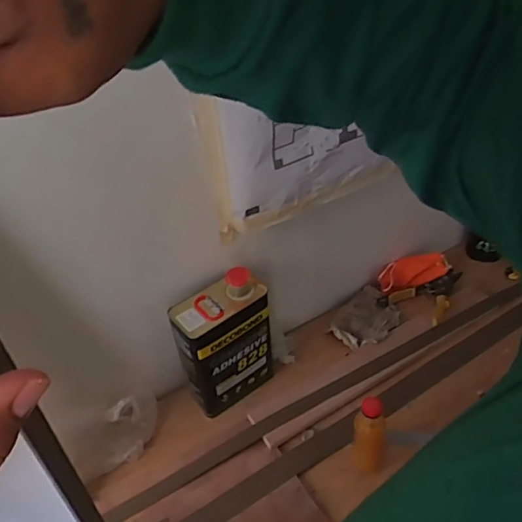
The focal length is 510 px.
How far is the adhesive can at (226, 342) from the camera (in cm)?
94.3
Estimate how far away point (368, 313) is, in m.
1.102
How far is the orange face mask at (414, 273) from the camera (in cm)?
117.4
